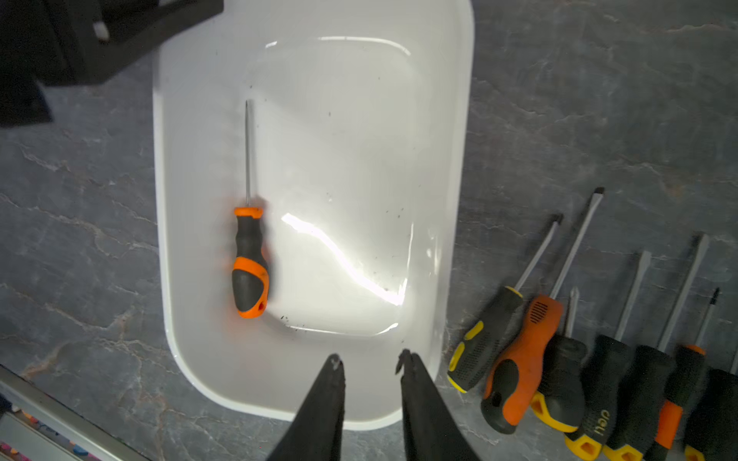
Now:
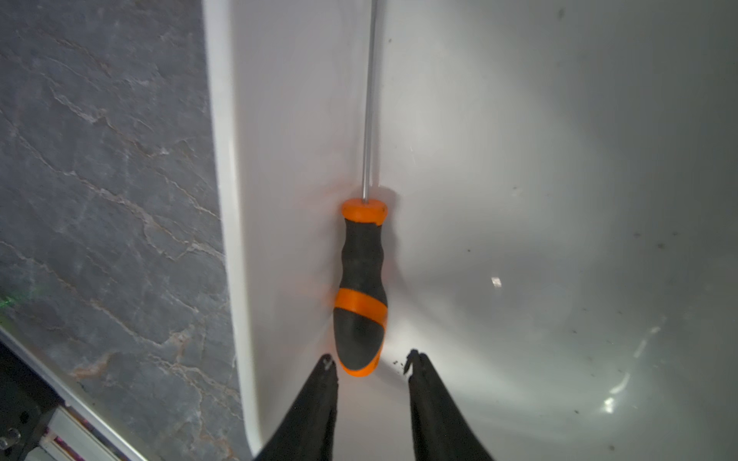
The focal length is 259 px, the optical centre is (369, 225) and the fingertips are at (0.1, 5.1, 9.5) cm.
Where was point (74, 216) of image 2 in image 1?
[35, 240]
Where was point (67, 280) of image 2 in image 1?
[24, 292]
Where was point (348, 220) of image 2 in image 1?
[237, 216]
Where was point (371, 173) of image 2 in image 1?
[251, 189]
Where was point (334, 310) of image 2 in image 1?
[232, 274]
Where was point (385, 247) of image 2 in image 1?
[263, 233]
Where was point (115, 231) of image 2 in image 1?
[70, 245]
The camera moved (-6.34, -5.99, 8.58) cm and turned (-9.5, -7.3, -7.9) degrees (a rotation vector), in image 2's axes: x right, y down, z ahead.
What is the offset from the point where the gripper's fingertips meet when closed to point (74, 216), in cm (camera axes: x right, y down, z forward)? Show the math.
Match in image 1: (35, 240)
Lens distortion: small
With the camera's turn undone = (35, 240) rotated by (9.5, 7.3, 7.9) degrees = (110, 159)
Disparity in y = 159 - 216 = -57 px
Pixels from centre = 159 - 225 = -66 px
Depth = (focal length * move down - pixels from centre * move ahead) / disparity = (259 * (-5.99) - (-66) * 8.58) / (-57) = (-1551.41 - (-566.28)) / (-57) = -985.13 / (-57) = 17.3 cm
Right of the camera = (x - centre x) * depth / focal length = (74 - 369) * 17.3 / 259 = -19.7 cm
Down from the camera = (y - centre y) * depth / focal length = (216 - 225) * 17.3 / 259 = -0.6 cm
Offset = (right, down, depth) - fingertips = (-19.7, -0.6, 17.3) - (0.1, 5.1, 9.5) = (-19.8, -5.7, 7.8) cm
Between the fingers? no
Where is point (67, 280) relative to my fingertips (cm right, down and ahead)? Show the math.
Match in image 1: (24, 292)
Lens distortion: small
With the camera's turn undone = (24, 292) rotated by (9.5, 7.3, 7.9) degrees = (104, 203)
Disparity in y = 203 - 280 = -77 px
Pixels from centre = 203 - 225 = -22 px
Depth = (focal length * move down - pixels from centre * move ahead) / disparity = (259 * (-5.99) - (-22) * 8.58) / (-77) = (-1551.41 - (-188.76)) / (-77) = -1362.65 / (-77) = 17.7 cm
Right of the camera ~ -20.8 cm
Down from the camera ~ 3.6 cm
Offset = (right, down, depth) - fingertips = (-20.8, 3.6, 17.7) - (0.1, 5.1, 9.5) = (-20.9, -1.5, 8.2) cm
Between the fingers? no
